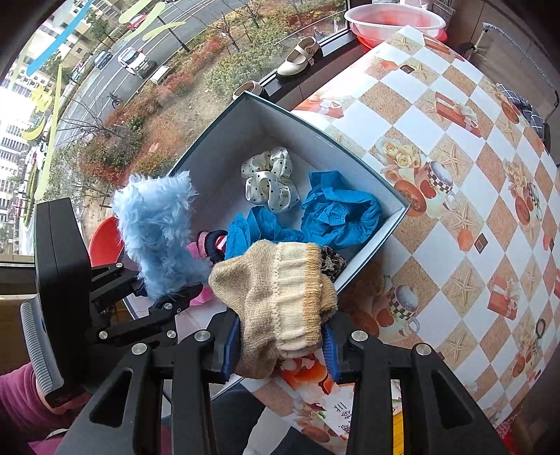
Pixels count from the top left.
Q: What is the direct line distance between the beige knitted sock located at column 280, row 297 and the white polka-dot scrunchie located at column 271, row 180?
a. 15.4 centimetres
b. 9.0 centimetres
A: a
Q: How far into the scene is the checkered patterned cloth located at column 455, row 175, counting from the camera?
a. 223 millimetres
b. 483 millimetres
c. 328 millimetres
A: a
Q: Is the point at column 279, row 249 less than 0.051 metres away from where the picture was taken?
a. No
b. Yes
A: a
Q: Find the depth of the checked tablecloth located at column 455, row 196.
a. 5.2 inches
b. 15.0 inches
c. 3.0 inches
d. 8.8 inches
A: d
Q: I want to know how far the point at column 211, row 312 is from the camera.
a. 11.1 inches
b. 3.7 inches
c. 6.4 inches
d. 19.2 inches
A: a
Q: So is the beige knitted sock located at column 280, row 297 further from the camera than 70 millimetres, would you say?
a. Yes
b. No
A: a
